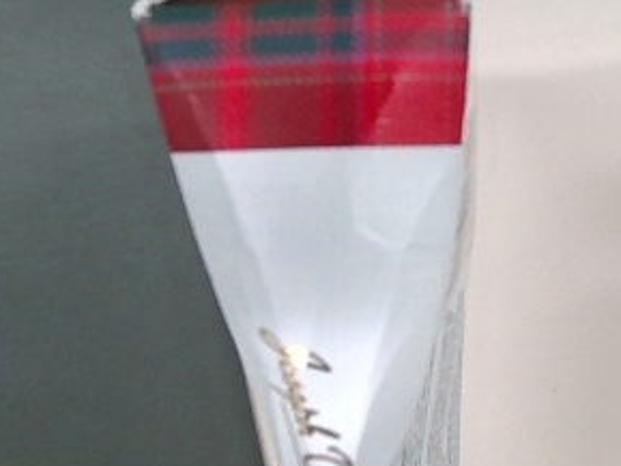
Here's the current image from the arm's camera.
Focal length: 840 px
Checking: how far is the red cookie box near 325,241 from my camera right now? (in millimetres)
121
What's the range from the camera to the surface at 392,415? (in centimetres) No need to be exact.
12
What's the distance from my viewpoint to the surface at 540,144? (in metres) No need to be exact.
0.35
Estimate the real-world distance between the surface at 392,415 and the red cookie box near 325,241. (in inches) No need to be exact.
1
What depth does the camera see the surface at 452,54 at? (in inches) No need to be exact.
5
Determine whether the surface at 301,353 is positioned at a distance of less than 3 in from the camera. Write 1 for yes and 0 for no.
0
